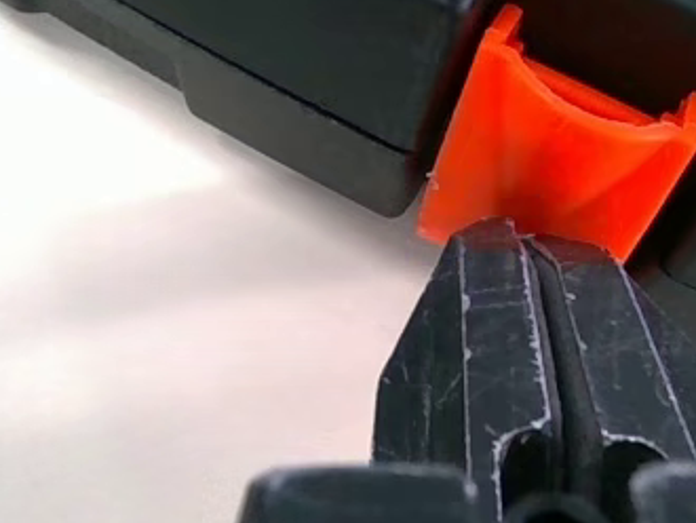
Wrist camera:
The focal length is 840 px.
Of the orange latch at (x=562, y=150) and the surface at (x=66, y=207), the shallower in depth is the orange latch at (x=562, y=150).
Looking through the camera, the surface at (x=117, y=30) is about 13.4 cm away.
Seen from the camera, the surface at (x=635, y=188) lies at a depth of 8.9 cm.
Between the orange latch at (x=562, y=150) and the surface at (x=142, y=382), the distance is 7.1 cm.
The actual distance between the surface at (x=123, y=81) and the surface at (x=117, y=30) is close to 1.5 cm.
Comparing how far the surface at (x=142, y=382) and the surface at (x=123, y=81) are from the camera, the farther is the surface at (x=123, y=81).
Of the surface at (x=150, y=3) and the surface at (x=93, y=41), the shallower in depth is the surface at (x=150, y=3).
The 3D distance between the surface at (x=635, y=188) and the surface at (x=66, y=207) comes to 9.0 cm.
